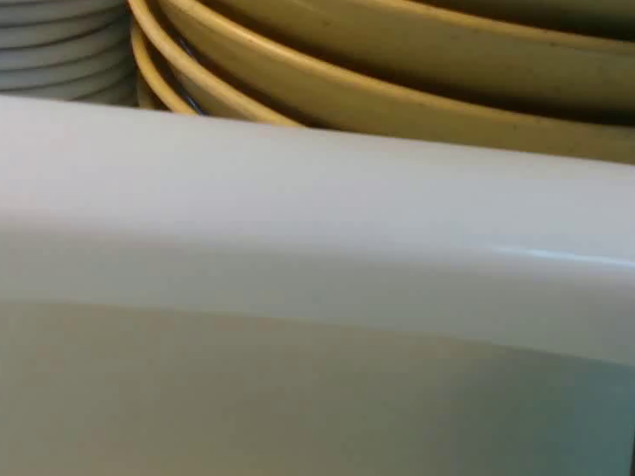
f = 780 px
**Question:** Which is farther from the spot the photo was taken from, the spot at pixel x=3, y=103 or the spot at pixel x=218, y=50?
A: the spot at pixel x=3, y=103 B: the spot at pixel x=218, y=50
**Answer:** B

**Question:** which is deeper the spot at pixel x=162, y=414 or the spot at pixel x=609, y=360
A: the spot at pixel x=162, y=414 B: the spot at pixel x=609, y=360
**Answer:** A

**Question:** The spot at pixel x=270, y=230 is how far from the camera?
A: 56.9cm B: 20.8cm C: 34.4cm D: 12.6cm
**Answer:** D

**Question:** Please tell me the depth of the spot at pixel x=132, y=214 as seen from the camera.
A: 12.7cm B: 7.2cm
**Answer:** A

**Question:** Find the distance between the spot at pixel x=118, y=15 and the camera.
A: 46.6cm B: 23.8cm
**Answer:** B

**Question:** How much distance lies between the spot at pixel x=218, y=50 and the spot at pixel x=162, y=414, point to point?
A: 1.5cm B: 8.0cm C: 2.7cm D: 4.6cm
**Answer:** B

